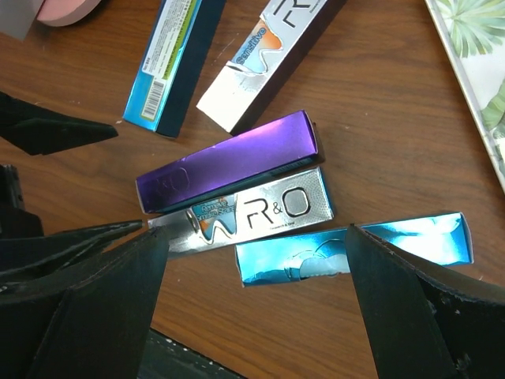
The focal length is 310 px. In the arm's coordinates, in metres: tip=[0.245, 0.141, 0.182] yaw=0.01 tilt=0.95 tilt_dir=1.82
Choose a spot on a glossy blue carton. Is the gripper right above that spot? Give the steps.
Glossy blue carton: pixel (439, 238)
Spot straight below the gripper: (305, 220)
Offset right in the picture: about 0.103 m
Offset up in the picture: about -0.012 m
Picture right, in the arm's axes = (cos(yaw), sin(yaw)) = (cos(0.01), sin(0.01)) = (1.000, 0.010)
Picture up, in the arm's axes = (-sin(yaw), cos(yaw)) = (-0.010, 1.000)
Move = offset right * picture right + offset up * picture up = 0.103 * (1.000, 0.010) + (-0.012) * (-0.010, 1.000) = (0.103, -0.011) m
Goal = tip + move = (0.245, 0.141) + (0.103, -0.011) = (0.348, 0.130) m
Distance to move = sqrt(0.103^2 + (-0.011)^2) = 0.104 m
Lined up (within 0.02 m)? 0.104 >= 0.02, so no
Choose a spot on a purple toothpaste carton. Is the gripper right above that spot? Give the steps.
Purple toothpaste carton: pixel (248, 159)
Spot straight below the gripper: (305, 220)
Offset right in the picture: about -0.049 m
Offset up in the picture: about 0.054 m
Picture right, in the arm's axes = (cos(yaw), sin(yaw)) = (cos(0.01), sin(0.01)) = (1.000, 0.010)
Picture up, in the arm's axes = (-sin(yaw), cos(yaw)) = (-0.010, 1.000)
Move = offset right * picture right + offset up * picture up = -0.049 * (1.000, 0.010) + 0.054 * (-0.010, 1.000) = (-0.050, 0.054) m
Goal = tip + move = (0.245, 0.141) + (-0.050, 0.054) = (0.195, 0.195) m
Distance to move = sqrt((-0.050)^2 + 0.054^2) = 0.074 m
Lined up (within 0.02 m)? 0.074 >= 0.02, so no
